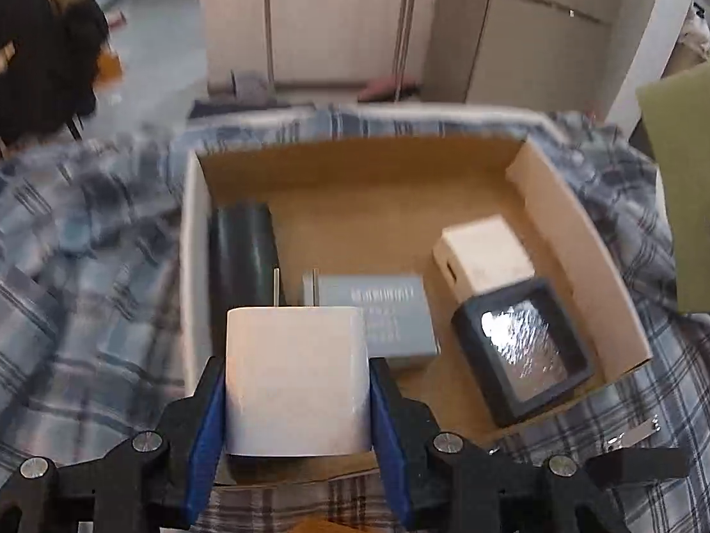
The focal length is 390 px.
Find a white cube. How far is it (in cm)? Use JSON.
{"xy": [295, 364], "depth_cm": 10.7}
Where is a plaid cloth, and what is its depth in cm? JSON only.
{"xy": [43, 341], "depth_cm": 19.0}
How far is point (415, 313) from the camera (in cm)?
19.1
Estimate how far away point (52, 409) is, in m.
0.17
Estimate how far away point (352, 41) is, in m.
1.43
